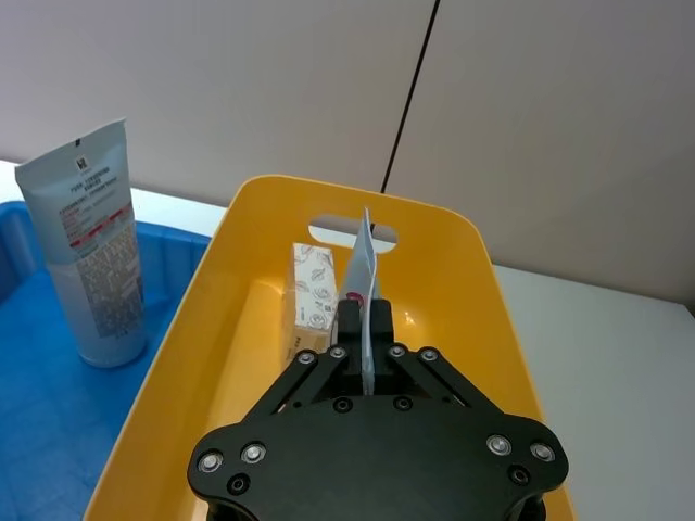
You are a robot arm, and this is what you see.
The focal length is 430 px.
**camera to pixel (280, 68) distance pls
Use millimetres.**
Pixel (280, 68) sits about 408 mm away.

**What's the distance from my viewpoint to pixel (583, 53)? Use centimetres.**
Close to 38.5 cm.

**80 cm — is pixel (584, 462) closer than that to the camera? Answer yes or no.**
Yes.

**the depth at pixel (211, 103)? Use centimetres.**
43.3 cm or so.

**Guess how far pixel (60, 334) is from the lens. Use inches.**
Approximately 12.8 in.

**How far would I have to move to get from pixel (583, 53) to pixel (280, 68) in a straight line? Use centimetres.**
Around 28.0 cm, point to point.

